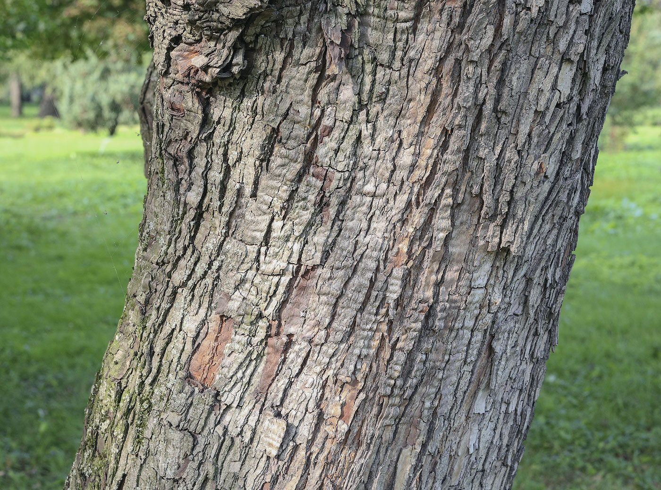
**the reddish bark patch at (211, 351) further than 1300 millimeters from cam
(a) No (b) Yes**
a

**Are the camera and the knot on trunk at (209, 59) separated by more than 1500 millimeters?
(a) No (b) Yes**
a

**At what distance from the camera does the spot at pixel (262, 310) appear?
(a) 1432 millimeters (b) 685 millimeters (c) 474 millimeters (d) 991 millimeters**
d

